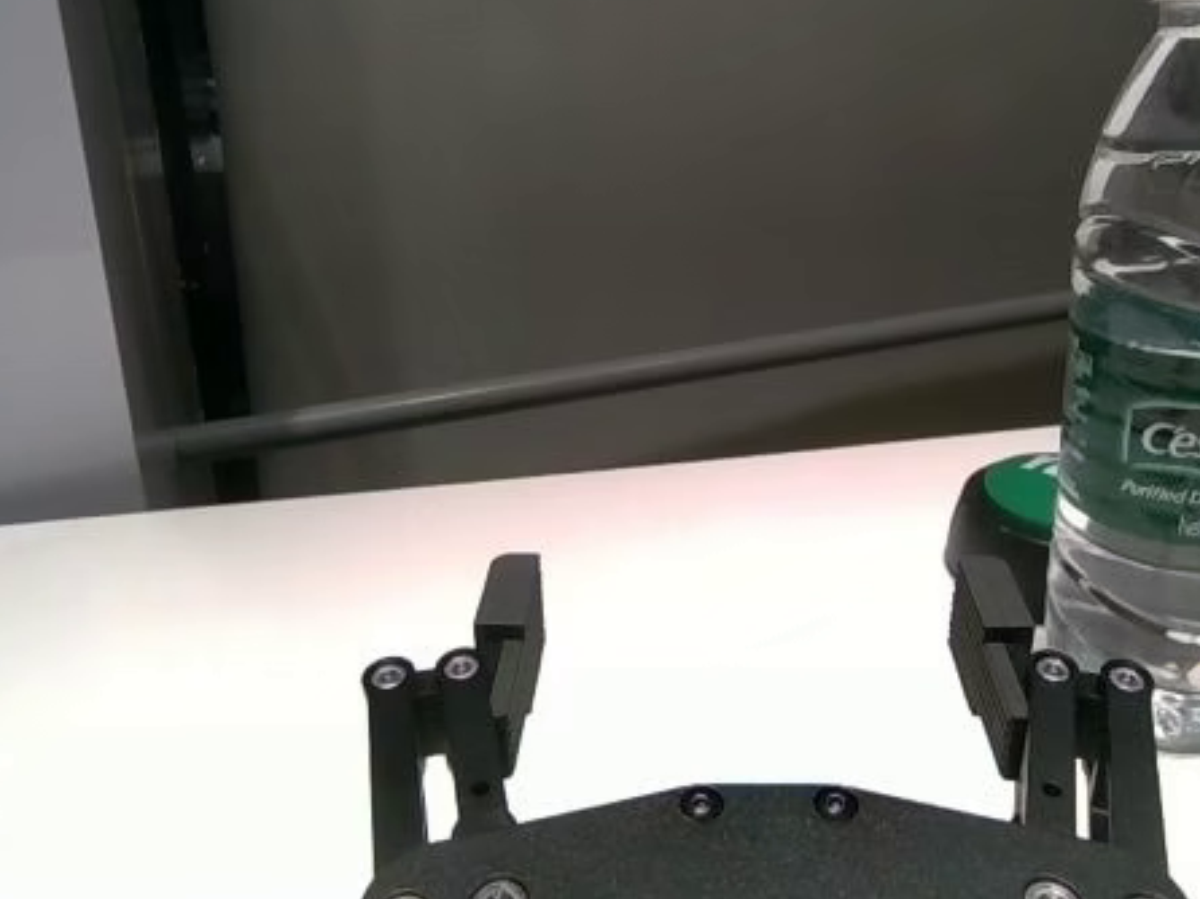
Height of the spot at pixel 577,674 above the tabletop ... 0 mm
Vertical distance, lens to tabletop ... 206 mm
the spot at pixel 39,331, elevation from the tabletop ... 77 mm
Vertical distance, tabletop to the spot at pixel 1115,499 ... 75 mm
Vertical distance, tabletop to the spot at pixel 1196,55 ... 193 mm
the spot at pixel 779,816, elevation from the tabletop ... 127 mm
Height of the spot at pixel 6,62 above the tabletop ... 188 mm
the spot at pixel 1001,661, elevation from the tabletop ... 117 mm
